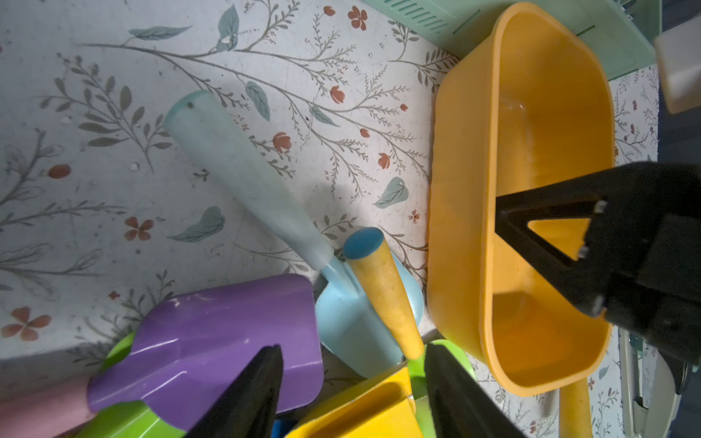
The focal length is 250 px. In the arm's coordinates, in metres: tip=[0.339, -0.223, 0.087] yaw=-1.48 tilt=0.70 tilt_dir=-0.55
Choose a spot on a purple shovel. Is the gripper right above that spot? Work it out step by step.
Purple shovel: at (200, 336)
Going straight down, the gripper lands at: (315, 324)
Gap right in the image ≈ -0.053 m
Gap up in the image ≈ 0.000 m
Image right, in the arm's axes = (cos(yaw), sin(yaw)) = (cos(-1.48), sin(-1.48)) = (0.091, -0.996)
Image up, in the arm's axes = (-sin(yaw), cos(yaw)) = (0.996, 0.091)
Move = gap right × image right + gap up × image up = -0.053 × (0.091, -0.996) + 0.000 × (0.996, 0.091) = (-0.005, 0.053) m
Goal = tip + move = (0.339, -0.223) + (-0.005, 0.053) = (0.334, -0.170) m
Length of the move = √((-0.005)² + 0.053²) = 0.053 m
Lined up (within 0.02 m)? 0.053 ≥ 0.02, so no
